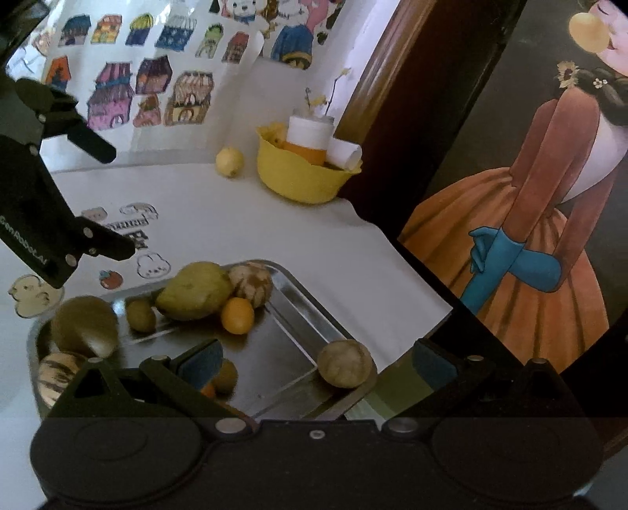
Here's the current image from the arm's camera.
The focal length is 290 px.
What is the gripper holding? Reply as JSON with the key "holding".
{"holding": null}

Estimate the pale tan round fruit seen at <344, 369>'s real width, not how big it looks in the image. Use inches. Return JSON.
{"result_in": 2.0}

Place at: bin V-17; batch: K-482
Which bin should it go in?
V-17

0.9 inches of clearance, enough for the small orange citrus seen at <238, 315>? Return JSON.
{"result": false}

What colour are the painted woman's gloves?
Blue

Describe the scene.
A metal tray of round and pear-shaped fruit-like items sits on a white table, with a yellow basket holding cups behind it. Drawings of colourful little houses are on the wall, and a large painting of a woman in an orange skirt is on the right. Black robot parts show at the left and bottom edges.

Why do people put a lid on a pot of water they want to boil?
A lid keeps heat in, so the water boils faster.

